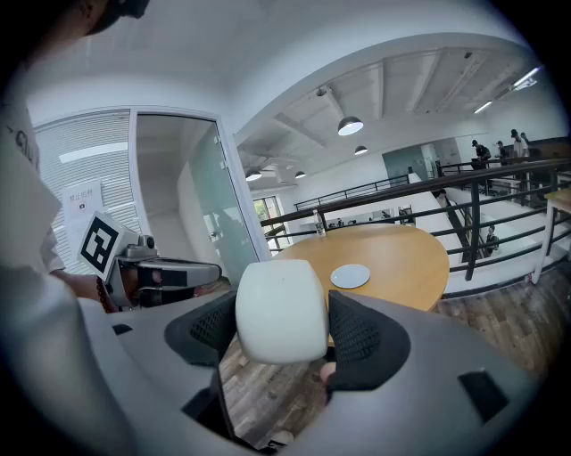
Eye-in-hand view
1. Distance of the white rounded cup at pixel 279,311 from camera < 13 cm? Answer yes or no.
Yes.
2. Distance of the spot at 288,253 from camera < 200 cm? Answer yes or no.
Yes.
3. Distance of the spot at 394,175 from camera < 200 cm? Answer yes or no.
No.
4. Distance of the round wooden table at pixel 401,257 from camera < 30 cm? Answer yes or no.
No.
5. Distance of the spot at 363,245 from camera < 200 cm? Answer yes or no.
Yes.
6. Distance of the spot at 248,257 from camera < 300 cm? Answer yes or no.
Yes.
